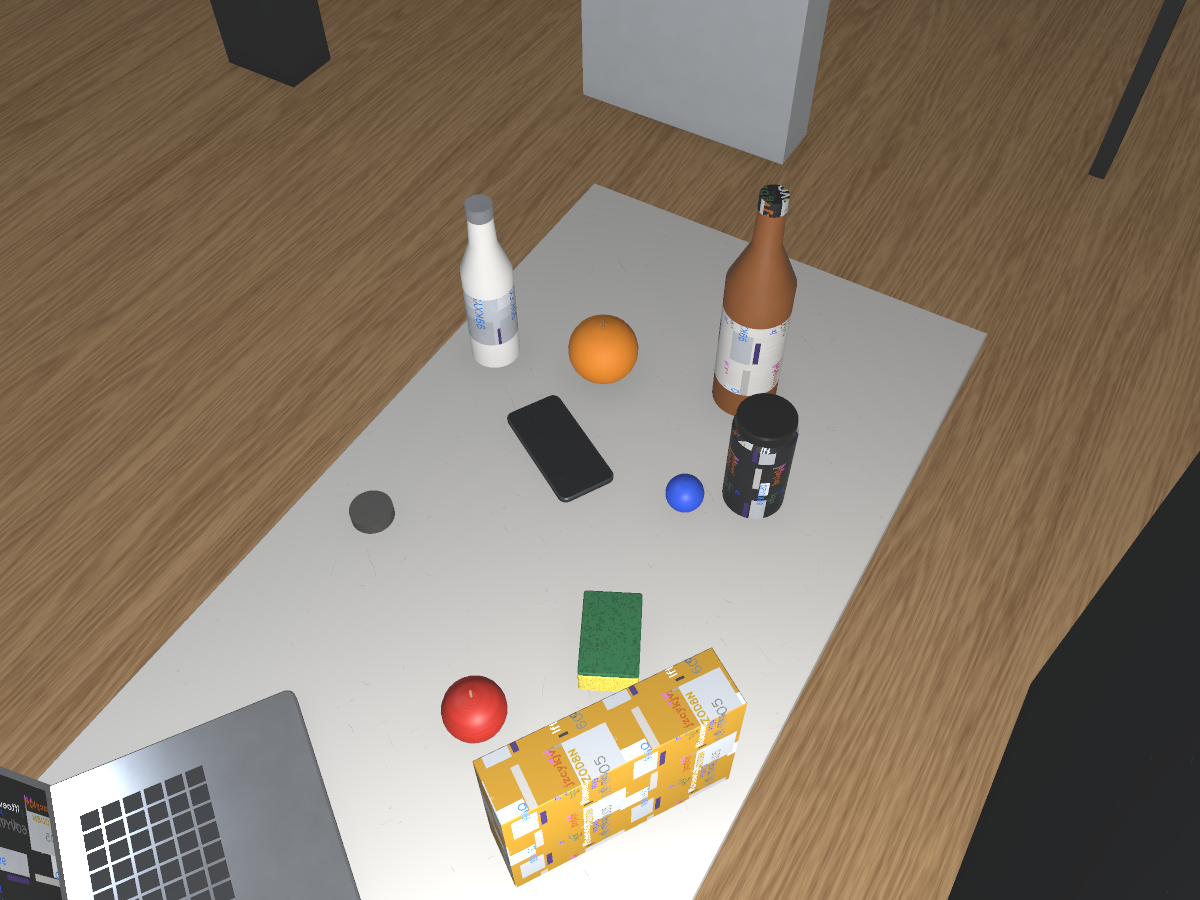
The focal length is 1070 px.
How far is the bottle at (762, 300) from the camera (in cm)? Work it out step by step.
True size ~ 7.4 cm
Edges: (723, 296), (792, 304)
Size in the image = sqrt((792 - 723)**2 + (304 - 296)**2) = 69 px
Depth = focal length * true size / size in the image = 1070 * 7.4 / 69 = 114.8 cm
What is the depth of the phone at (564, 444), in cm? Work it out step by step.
True size ~ 6.9 cm
Edges: (535, 464), (583, 432)
Size in the image = sqrt((583 - 535)**2 + (464 - 432)**2) = 58 px
Depth = focal length * true size / size in the image = 1070 * 6.9 / 58 = 127.3 cm
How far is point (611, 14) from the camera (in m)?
2.647
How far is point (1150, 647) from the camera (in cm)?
108.2
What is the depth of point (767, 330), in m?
1.148
